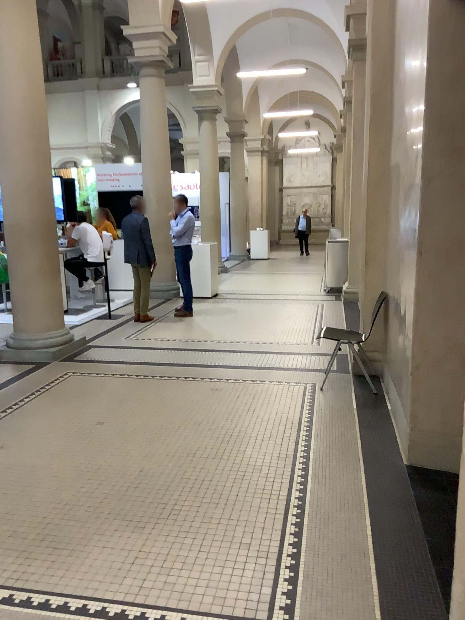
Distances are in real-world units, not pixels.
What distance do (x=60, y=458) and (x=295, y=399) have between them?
1872 millimetres

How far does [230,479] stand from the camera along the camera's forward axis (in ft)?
9.68

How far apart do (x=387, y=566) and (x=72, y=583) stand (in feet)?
4.36

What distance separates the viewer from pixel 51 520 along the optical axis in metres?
2.59

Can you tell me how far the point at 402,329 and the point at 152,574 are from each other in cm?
270

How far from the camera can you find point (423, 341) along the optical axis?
2977mm

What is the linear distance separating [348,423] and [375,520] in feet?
3.94

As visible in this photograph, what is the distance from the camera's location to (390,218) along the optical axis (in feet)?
14.1

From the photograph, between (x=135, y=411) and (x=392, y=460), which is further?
(x=135, y=411)

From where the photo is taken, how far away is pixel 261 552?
2.31 meters

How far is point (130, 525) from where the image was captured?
253 cm

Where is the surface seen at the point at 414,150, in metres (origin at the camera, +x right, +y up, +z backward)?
(1.35, 1.18, -3.85)

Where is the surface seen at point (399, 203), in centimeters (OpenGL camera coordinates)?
(132, 83, -410)

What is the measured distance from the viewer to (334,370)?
4930 mm

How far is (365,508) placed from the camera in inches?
103

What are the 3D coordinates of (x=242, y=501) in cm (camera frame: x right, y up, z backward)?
(5, -102, -272)

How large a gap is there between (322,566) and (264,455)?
1.07 m

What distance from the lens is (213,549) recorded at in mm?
2336

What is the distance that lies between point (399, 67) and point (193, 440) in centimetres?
298
